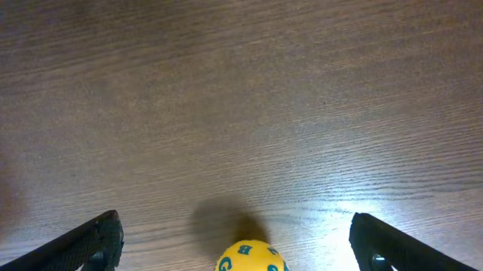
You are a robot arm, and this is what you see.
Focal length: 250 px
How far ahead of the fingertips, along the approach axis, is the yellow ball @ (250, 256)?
6.4 cm
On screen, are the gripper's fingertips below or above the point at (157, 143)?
below
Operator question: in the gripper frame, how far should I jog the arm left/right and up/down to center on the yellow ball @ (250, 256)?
0.9 cm right, then 9.7 cm down
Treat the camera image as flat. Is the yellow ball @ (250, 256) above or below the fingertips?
below
